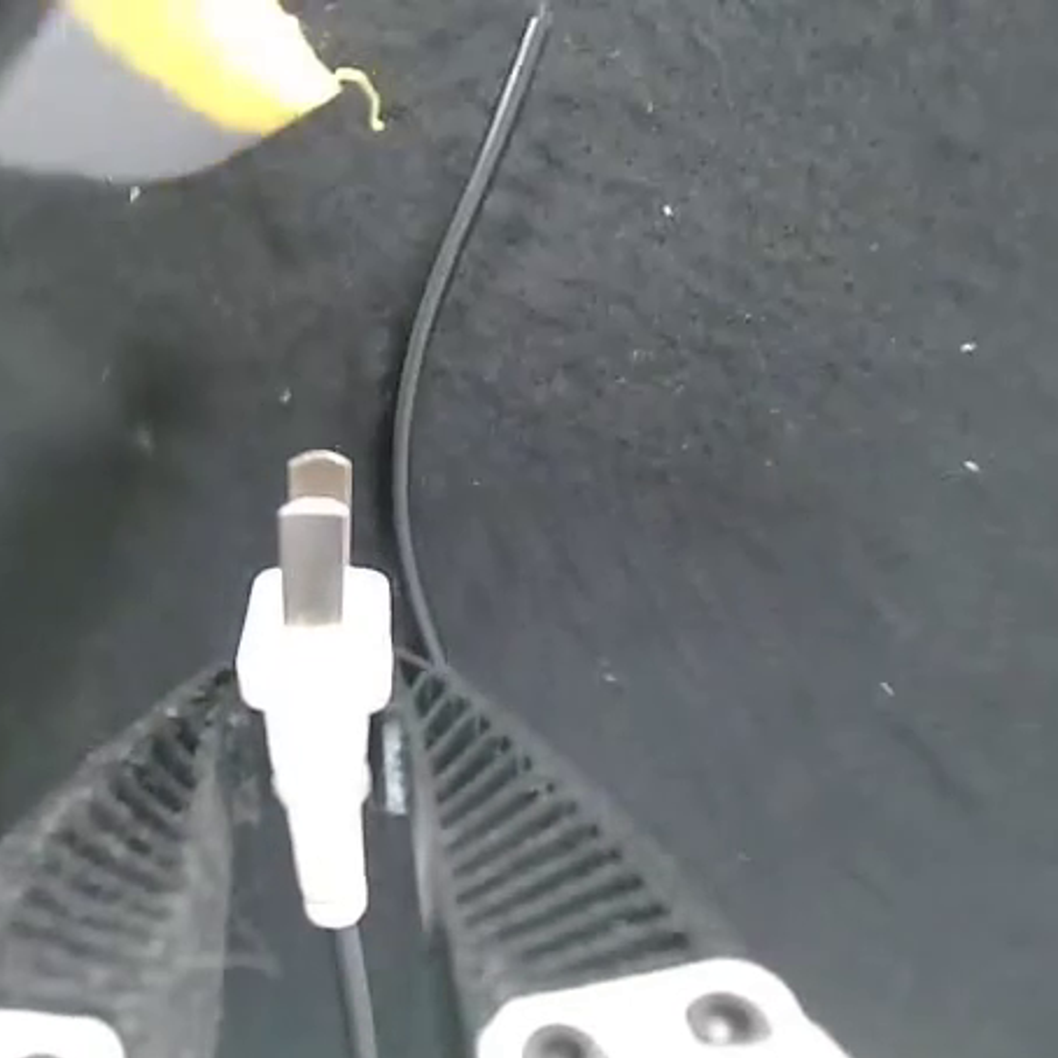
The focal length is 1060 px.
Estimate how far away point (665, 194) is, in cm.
18.9
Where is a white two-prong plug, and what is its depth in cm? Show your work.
Position in the image: (313, 662)
Edge pixels: (241, 689), (390, 689)
Size in the image = 390 - 241 = 149 px
Physical size ≈ 1.7 cm
Distance from the camera = focal length * physical size / size in the image = 1060 * 1.7 / 149 = 12.1 cm
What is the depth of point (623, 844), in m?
0.095
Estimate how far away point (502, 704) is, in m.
0.175
